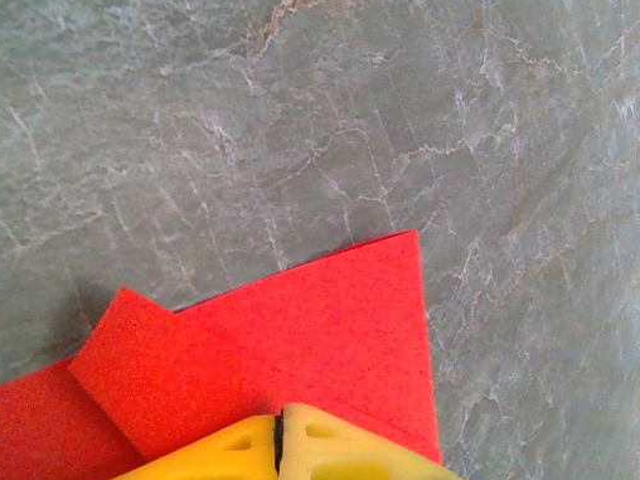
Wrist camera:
How much farther the spot at [534, 306] is than the spot at [62, 124] from the camera: 12 centimeters.
The distance from the camera to the spot at [588, 251] is 22 centimeters.
The range from the camera to the spot at [379, 170] is 12 centimeters.
Seen from the camera, the spot at [134, 276] lies at a depth of 7 centimeters.
The vector from the spot at [379, 170] to the spot at [548, 238] has a length of 10 centimeters.
In camera coordinates, the spot at [548, 238] has a depth of 19 centimeters.
Looking through the camera, the spot at [204, 93] is about 8 centimeters away.
Between the spot at [204, 93] and the spot at [134, 276], the distance is 3 centimeters.
